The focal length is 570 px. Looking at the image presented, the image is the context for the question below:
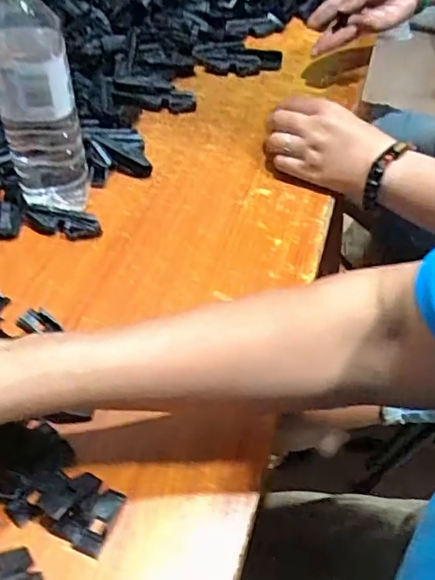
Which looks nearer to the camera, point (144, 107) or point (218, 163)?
point (218, 163)

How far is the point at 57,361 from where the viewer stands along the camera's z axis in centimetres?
31.0

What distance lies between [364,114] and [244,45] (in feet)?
0.689

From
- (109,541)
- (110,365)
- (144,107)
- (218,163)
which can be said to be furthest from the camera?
(144,107)

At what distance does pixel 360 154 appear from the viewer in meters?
0.579

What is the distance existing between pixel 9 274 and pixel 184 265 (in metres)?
0.155

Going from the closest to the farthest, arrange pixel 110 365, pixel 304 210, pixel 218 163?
1. pixel 110 365
2. pixel 304 210
3. pixel 218 163

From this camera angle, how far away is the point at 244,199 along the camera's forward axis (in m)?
0.598

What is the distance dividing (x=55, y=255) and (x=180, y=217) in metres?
0.127

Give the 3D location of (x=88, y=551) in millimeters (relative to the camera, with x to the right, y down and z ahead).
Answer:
(-81, 164, 344)

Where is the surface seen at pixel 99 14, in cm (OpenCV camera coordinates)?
(-14.8, -34.3, 74.7)

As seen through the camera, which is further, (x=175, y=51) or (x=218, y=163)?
(x=175, y=51)

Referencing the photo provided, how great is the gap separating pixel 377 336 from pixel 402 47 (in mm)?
2316

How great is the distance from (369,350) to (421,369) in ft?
0.097

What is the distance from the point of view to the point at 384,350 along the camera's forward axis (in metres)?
0.315

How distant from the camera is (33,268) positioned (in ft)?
1.707

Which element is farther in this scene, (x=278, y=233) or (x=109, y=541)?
(x=278, y=233)

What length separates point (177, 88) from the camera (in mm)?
730

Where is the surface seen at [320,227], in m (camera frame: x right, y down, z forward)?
(0.103, -0.062, 0.570)

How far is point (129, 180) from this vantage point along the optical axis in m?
0.616

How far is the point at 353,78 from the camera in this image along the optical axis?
784mm

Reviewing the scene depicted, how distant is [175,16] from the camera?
80.5cm

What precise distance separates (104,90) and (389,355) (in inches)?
20.46
